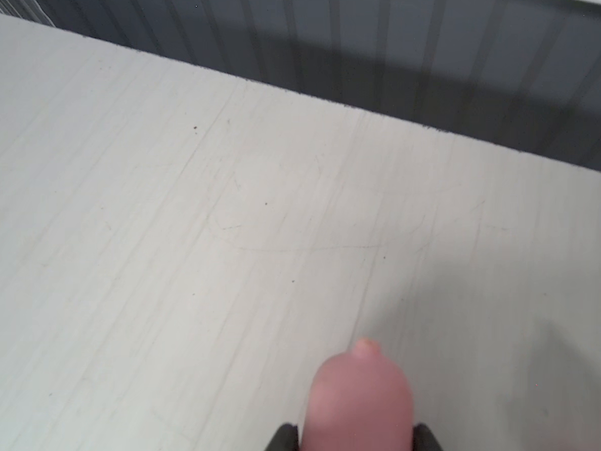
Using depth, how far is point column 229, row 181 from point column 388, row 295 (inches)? It's about 3.1 inches.
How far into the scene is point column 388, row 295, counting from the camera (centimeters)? About 11.7 centimeters from the camera.
